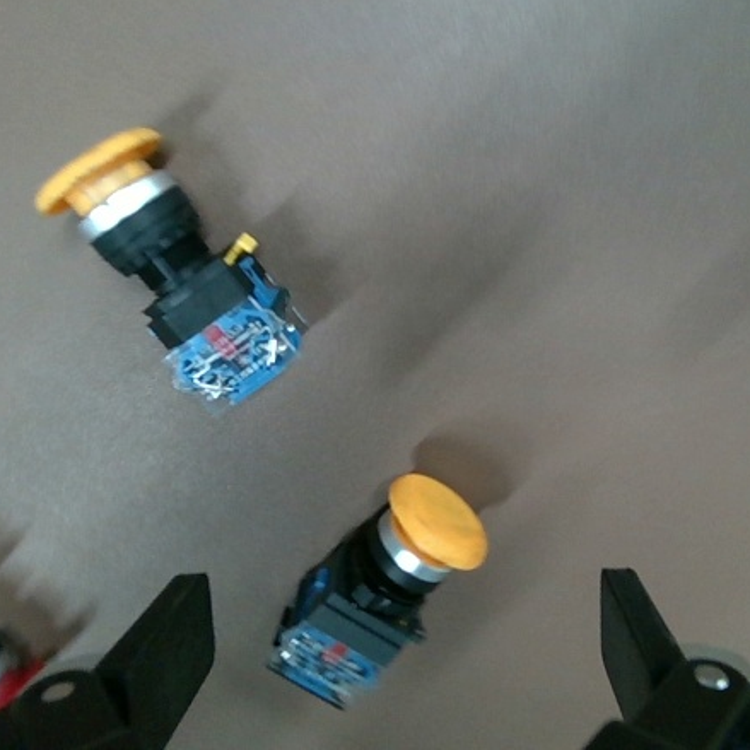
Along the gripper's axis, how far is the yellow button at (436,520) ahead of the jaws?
4.5 centimetres

